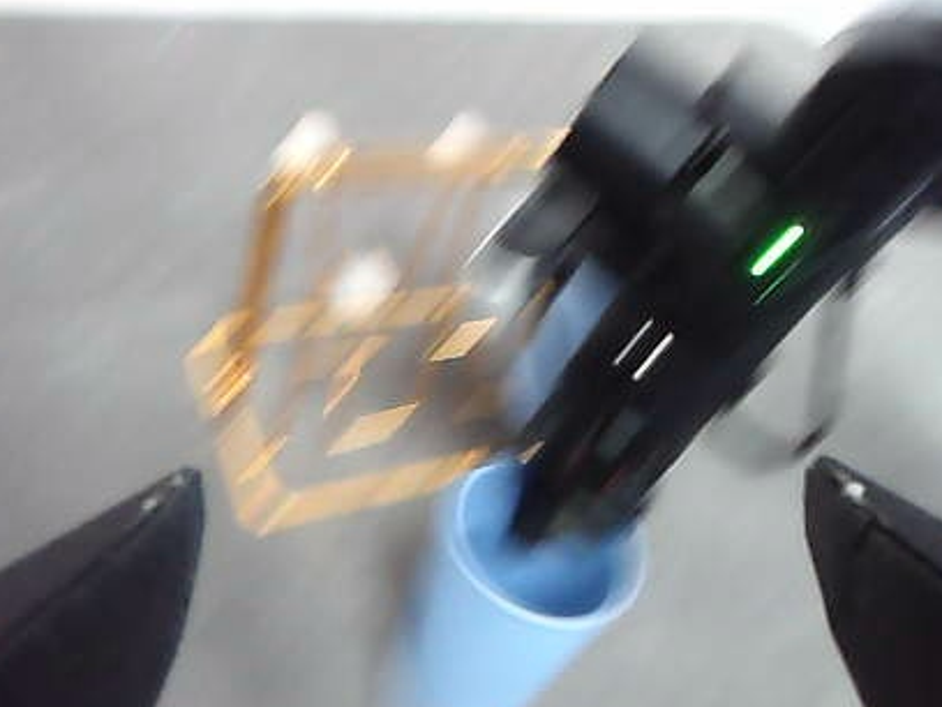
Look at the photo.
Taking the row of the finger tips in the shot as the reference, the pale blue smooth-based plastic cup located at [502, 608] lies below it.
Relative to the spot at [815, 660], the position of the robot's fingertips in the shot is higher.
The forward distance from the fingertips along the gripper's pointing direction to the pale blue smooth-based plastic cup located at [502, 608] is 8.0 inches.
